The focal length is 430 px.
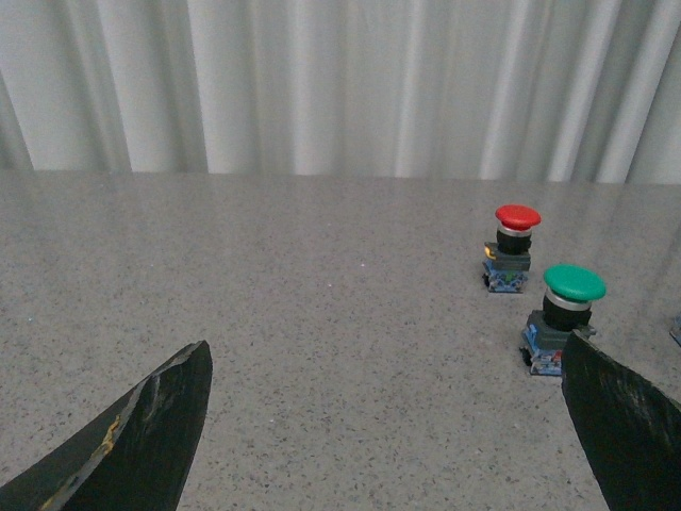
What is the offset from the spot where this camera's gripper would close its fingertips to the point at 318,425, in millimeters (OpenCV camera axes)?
(-24, 83, 160)

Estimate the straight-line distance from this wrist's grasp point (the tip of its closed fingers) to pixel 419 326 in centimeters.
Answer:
25.6

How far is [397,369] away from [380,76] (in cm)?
46.4

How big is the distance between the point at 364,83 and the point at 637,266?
423 mm

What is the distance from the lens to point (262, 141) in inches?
26.44

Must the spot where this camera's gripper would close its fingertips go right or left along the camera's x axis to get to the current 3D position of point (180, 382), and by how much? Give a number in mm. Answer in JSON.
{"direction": "left", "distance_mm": 41}

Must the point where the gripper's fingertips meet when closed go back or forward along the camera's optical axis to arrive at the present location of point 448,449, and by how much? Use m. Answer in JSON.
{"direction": "forward", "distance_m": 0.147}

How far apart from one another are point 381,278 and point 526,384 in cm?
16.4

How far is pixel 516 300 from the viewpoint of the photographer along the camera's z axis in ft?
1.26

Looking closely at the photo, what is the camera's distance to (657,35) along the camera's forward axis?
57.1cm

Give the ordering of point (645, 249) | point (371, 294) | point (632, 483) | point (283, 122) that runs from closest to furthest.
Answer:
point (632, 483) < point (371, 294) < point (645, 249) < point (283, 122)

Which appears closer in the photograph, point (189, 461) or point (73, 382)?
point (189, 461)

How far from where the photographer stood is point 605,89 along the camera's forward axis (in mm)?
621

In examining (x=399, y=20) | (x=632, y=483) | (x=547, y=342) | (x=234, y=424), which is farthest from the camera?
(x=399, y=20)

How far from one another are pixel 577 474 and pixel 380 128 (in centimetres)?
52.7

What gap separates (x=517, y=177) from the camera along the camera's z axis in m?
0.69

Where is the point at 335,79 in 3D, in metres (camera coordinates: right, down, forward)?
(-0.006, -0.266, 0.617)

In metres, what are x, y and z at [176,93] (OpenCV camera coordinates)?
(-0.251, -0.258, 0.646)

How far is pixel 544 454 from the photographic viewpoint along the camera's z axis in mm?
247

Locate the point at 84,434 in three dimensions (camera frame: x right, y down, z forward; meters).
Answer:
(-0.041, 0.028, 0.067)

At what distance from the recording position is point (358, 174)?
682 millimetres

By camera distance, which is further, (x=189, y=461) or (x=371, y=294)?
(x=371, y=294)

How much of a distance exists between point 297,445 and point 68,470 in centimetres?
20.4

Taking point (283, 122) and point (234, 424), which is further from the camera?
point (283, 122)

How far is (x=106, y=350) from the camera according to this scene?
1.045ft

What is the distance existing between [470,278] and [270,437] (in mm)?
251

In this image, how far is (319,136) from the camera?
65.3 centimetres
